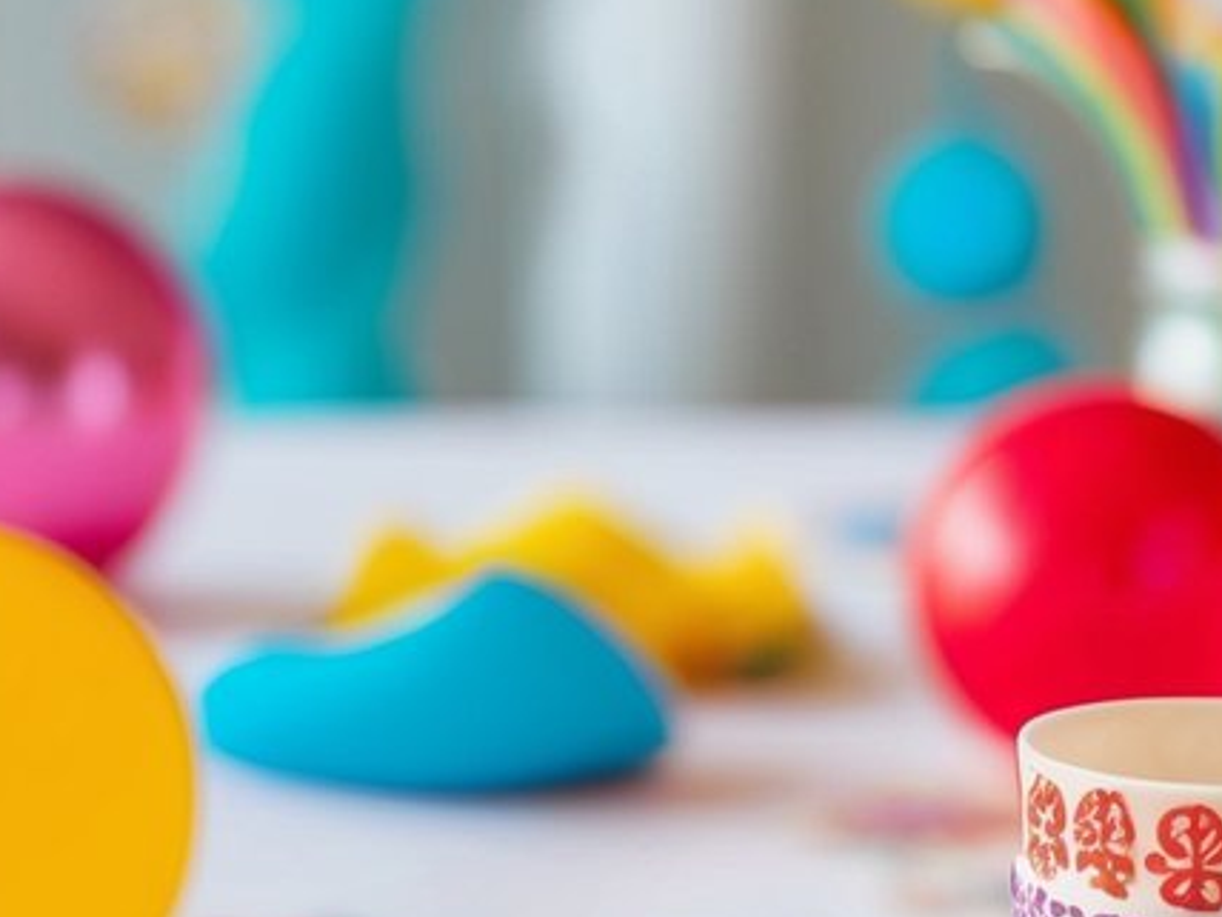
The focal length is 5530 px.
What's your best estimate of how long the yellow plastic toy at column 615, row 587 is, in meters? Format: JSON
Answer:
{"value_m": 0.090}
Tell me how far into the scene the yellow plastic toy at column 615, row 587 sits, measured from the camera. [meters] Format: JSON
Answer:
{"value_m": 1.091}
